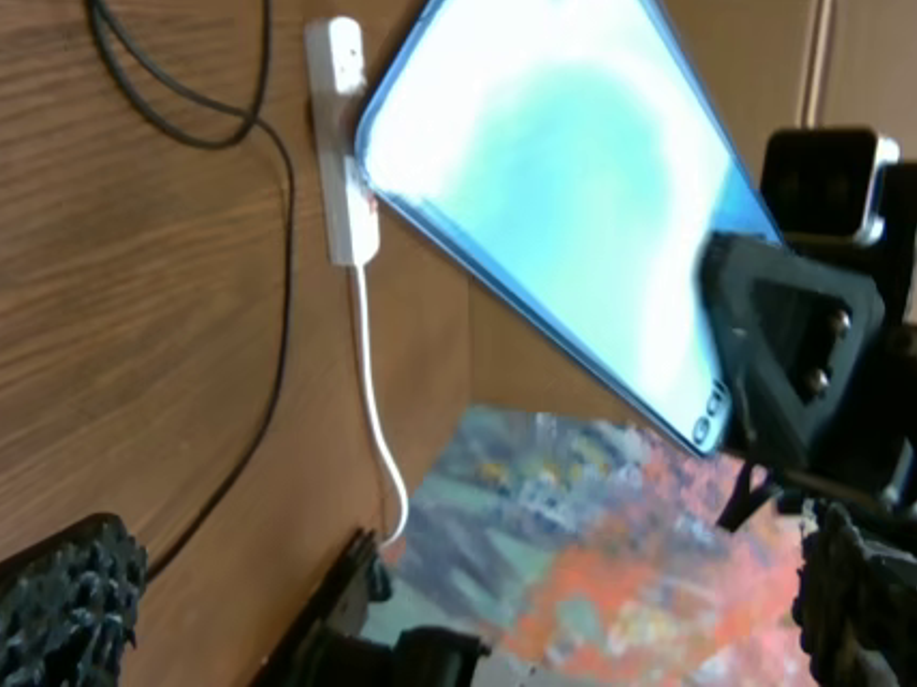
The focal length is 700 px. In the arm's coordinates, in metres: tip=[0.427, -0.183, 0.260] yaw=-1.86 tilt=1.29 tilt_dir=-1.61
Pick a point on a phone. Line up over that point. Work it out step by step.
Phone: pixel (544, 149)
Going straight down, the gripper lands: left of the picture
Offset right in the picture ≈ 0.056 m
Offset up in the picture ≈ 0.053 m
Picture right, in the arm's axes = (cos(yaw), sin(yaw)) = (cos(-1.86), sin(-1.86)) = (-0.285, -0.958)
Picture up, in the arm's axes = (-sin(yaw), cos(yaw)) = (0.958, -0.285)
Move = offset right · picture right + offset up · picture up = 0.056 · (-0.285, -0.958) + 0.053 · (0.958, -0.285) = (0.035, -0.069) m
Target = tip + move = (0.427, -0.183) + (0.035, -0.069) = (0.462, -0.252) m
Distance to move = √(0.035² + (-0.069)²) = 0.077 m
Lined up already (within 0.02 m)? 0.077 ≥ 0.02, so no
